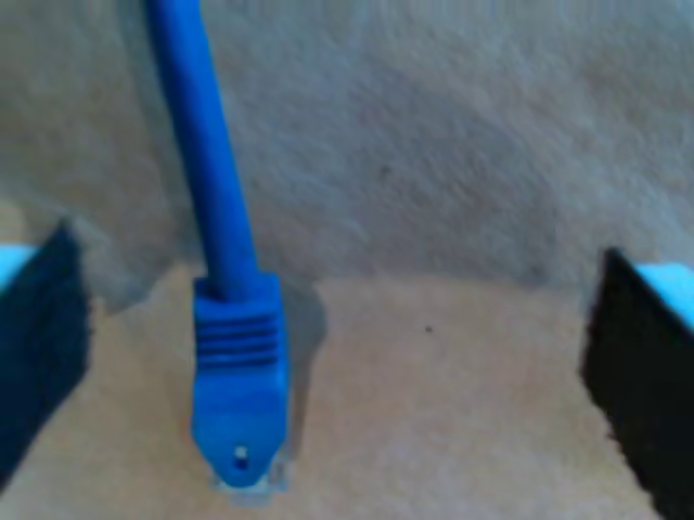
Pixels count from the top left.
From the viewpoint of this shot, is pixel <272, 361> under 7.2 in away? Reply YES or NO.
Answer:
YES
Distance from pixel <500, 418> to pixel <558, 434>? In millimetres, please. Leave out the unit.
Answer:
10
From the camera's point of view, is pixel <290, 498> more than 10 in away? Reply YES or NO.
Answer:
NO
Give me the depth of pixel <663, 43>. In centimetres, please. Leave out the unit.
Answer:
8.9
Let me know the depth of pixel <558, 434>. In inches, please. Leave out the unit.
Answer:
4.3
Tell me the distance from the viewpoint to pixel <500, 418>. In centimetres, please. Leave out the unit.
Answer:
10.8
